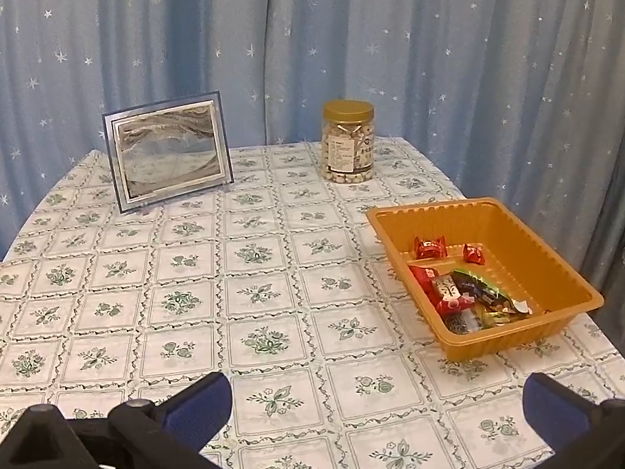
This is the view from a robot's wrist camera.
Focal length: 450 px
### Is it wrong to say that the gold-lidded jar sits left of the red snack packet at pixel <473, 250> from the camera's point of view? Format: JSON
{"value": "no"}

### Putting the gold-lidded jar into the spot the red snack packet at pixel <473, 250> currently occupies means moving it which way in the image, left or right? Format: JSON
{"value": "right"}

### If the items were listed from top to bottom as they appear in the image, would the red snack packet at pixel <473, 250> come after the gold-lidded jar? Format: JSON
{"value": "yes"}

